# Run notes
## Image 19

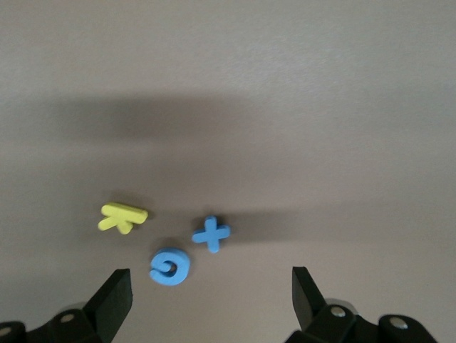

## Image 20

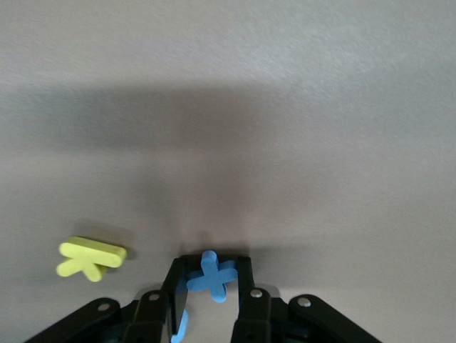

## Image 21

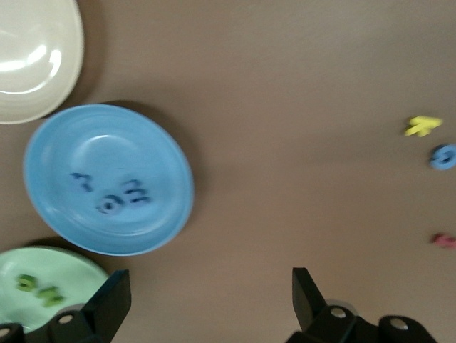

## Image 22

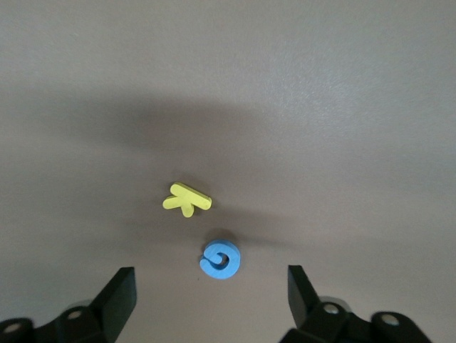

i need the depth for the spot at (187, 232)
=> 22.5 cm.
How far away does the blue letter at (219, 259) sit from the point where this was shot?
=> 22.2 cm.
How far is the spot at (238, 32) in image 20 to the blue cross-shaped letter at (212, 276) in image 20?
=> 12.3 cm.
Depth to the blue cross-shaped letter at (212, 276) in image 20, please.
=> 15.1 cm.
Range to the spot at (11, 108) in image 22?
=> 20.5 cm.
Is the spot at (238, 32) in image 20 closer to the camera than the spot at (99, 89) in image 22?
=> Yes.
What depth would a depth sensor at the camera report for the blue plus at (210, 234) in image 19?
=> 21.9 cm.
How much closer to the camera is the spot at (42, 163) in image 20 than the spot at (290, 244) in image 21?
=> 25.7 cm.
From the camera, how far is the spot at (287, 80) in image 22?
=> 19.4 cm.
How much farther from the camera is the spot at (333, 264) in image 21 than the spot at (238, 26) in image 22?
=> 22.6 cm.
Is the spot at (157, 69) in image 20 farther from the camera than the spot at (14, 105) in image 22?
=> No.
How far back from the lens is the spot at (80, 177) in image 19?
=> 20.9 cm.
